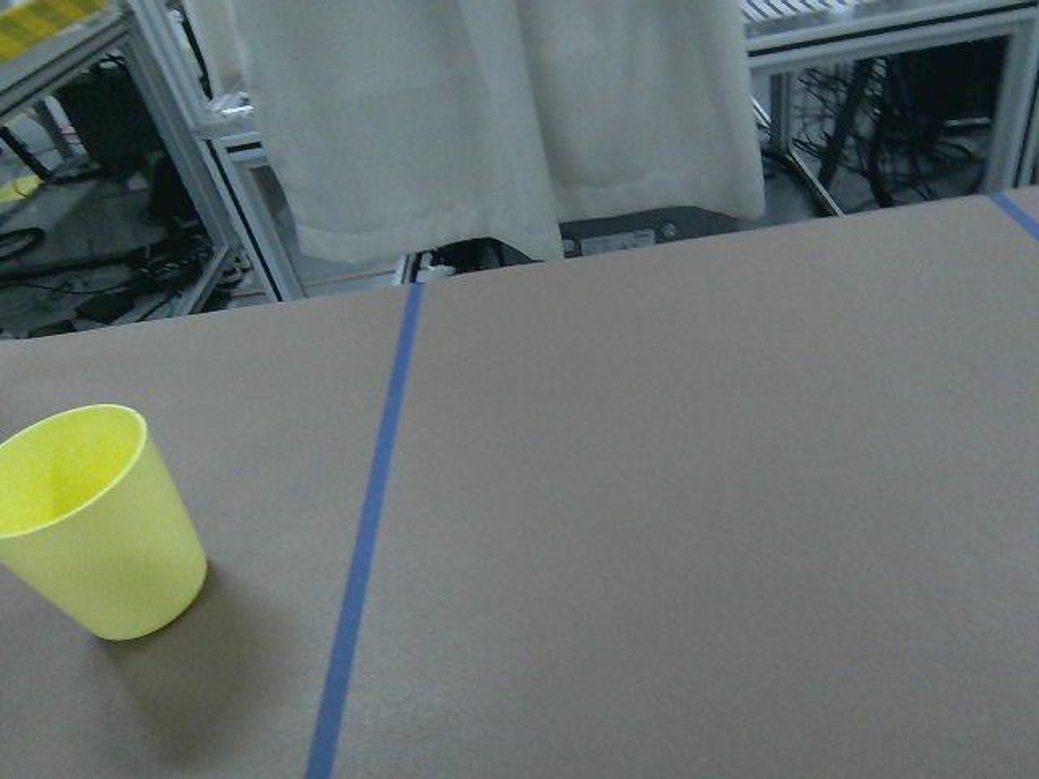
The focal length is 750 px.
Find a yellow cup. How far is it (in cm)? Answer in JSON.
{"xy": [99, 536], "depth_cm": 28.7}
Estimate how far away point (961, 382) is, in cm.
37.1
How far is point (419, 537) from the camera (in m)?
0.356
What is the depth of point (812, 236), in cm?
50.1
